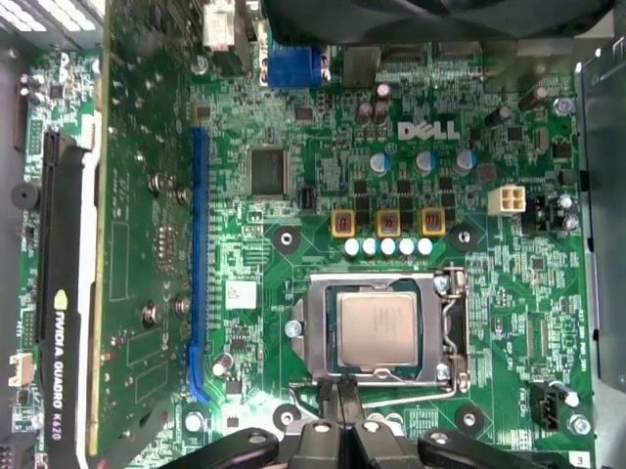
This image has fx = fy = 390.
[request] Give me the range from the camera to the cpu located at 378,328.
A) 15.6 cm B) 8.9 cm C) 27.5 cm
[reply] A
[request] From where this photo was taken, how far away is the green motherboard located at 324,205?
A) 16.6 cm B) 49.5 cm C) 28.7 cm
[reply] A
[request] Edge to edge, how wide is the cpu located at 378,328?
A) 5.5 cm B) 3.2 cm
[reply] B
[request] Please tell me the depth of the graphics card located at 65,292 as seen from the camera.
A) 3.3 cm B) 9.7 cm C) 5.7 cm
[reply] B
